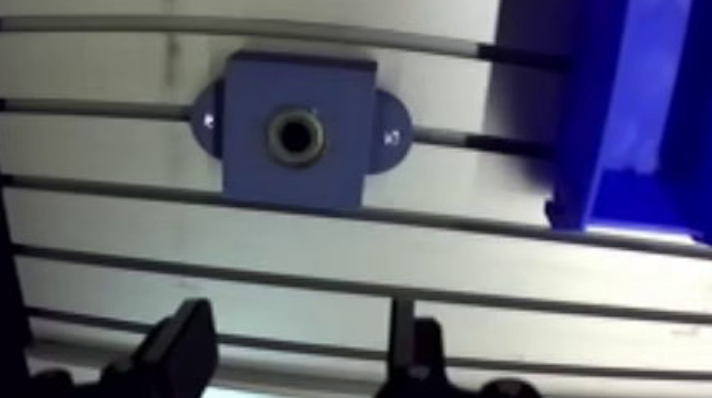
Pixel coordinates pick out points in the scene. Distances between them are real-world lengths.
[INFO] spatial distance the spot at x=531, y=242 to the spot at x=277, y=196: 5.9 in
[INFO] farther item, the spot at x=404, y=15 vs the spot at x=531, y=242: the spot at x=531, y=242
[INFO] the spot at x=634, y=375 range from camera: 15.8 in
[INFO] the spot at x=560, y=194 distance to camera: 12.2 in
[INFO] the spot at x=643, y=98 distance from lens: 12.6 in
